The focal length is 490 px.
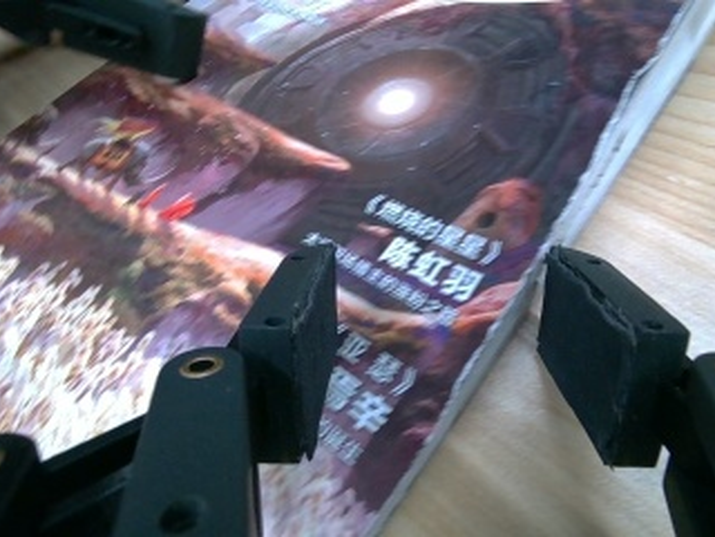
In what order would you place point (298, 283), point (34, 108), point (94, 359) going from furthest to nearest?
point (34, 108)
point (94, 359)
point (298, 283)

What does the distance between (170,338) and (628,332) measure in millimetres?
90

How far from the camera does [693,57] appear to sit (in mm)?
136

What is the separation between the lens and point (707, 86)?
13.3 cm

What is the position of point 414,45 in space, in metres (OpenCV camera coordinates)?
(0.019, -0.072, 0.156)

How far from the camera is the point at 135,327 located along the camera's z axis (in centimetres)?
13.0

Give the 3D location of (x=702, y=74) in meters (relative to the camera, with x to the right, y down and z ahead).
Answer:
(0.104, -0.058, 0.136)

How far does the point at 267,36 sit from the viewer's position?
18.4cm

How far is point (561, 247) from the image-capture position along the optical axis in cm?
9.0

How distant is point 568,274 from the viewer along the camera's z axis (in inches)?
3.21

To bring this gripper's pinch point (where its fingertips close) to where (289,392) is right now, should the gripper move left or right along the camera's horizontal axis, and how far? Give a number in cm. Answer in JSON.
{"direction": "left", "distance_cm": 2.9}

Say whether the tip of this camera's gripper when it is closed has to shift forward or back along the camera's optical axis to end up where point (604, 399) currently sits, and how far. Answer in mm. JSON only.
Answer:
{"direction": "back", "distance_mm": 40}

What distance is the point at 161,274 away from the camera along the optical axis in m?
0.137

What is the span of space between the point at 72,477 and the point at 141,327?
0.222ft

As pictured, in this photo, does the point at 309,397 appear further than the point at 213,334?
No

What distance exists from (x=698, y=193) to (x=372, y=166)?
0.084 m

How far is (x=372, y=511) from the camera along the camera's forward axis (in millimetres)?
94

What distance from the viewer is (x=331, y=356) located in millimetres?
93

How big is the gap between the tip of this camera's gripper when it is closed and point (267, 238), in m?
0.046

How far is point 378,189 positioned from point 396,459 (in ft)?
0.198

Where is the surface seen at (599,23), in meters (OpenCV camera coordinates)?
(0.063, -0.064, 0.120)

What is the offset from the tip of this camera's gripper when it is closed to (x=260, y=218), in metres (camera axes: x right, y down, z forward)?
(-0.046, -0.020, 0.027)

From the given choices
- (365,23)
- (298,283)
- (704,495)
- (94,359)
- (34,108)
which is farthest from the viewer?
(34,108)

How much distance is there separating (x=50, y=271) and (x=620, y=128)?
155 mm

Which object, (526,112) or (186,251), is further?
(186,251)

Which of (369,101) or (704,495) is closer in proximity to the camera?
(704,495)

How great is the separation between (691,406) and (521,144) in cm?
6.5
